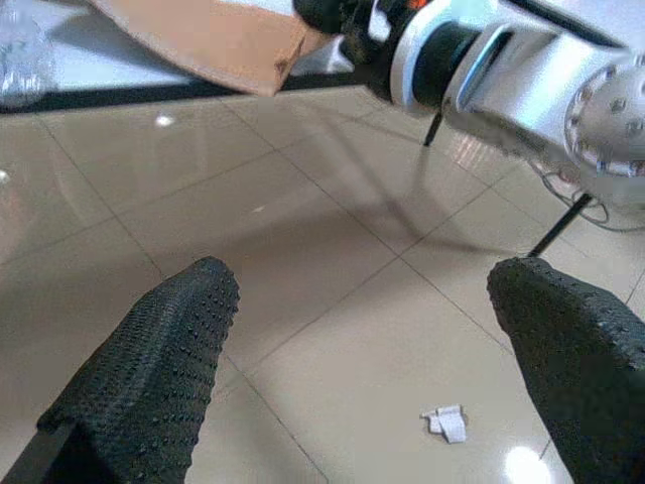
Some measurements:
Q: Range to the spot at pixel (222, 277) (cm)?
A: 9.2 cm
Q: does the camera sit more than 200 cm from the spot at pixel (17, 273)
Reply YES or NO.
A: NO
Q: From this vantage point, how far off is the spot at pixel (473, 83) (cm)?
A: 19.7 cm
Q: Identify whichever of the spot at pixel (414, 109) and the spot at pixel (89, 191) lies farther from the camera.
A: The spot at pixel (89, 191)
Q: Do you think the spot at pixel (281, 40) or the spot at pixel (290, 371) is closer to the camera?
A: The spot at pixel (281, 40)
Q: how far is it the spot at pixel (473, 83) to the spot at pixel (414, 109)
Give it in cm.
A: 4.2 cm
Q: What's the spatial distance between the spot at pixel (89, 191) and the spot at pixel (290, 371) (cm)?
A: 64.2 cm
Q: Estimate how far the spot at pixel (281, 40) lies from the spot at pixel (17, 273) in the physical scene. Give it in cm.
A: 81.9 cm
